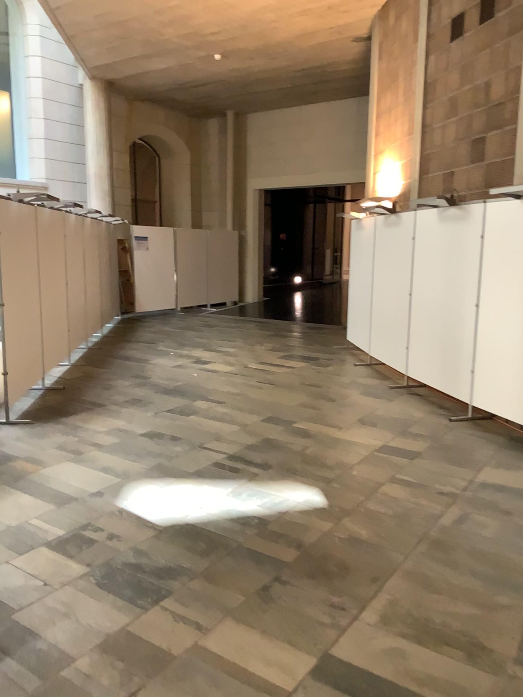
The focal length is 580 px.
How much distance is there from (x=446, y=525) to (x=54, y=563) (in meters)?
2.12

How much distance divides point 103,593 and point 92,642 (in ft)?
1.08

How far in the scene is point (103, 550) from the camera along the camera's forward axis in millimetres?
2994

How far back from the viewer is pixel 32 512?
341cm

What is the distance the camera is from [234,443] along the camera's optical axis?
4.56m

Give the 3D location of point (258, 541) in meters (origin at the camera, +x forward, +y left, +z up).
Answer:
(3.12, 0.01, -1.08)

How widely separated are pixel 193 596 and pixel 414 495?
167cm

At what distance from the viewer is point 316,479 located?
3922 mm

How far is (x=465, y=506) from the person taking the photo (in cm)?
354

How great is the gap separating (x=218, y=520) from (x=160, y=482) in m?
0.65

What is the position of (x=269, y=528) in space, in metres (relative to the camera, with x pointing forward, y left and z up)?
(3.27, -0.05, -1.06)

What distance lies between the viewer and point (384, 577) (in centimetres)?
278

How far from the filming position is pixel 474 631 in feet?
7.86

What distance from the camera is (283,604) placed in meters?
2.56

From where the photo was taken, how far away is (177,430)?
482 cm

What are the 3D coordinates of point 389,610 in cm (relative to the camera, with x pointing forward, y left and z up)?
(253, -56, -118)
